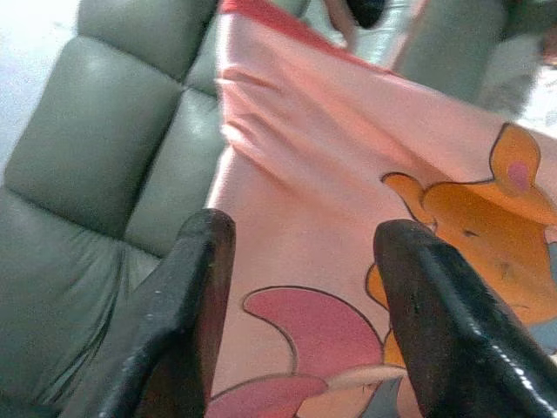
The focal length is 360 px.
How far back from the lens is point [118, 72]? 96.9 centimeters.
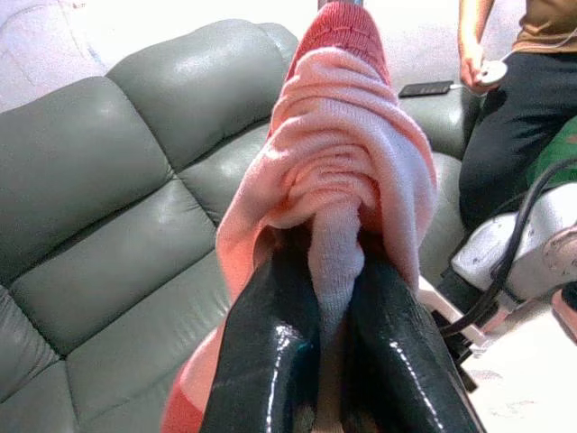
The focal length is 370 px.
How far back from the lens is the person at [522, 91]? 90.3 centimeters.
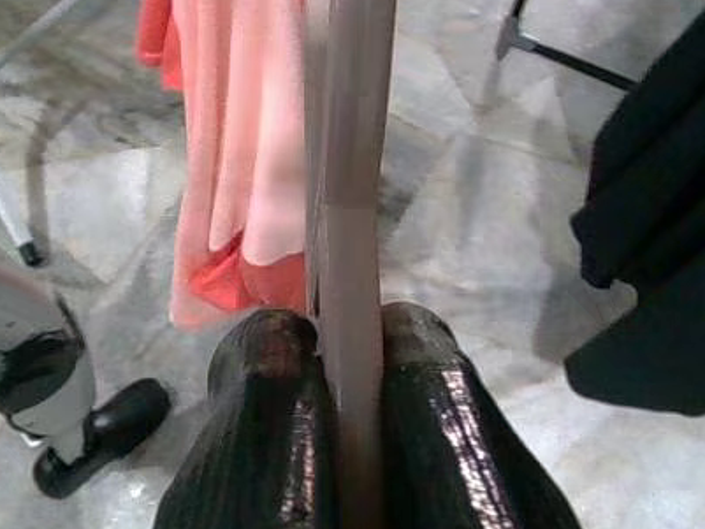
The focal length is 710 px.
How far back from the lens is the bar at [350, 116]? 7.5 centimeters.
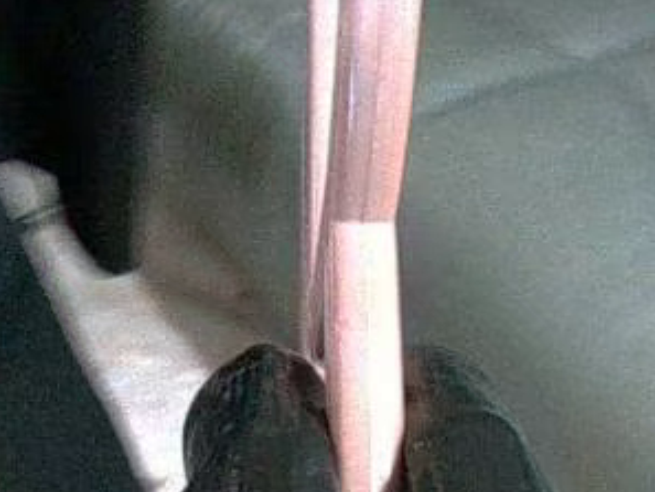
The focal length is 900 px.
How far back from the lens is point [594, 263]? 57.0 centimeters.
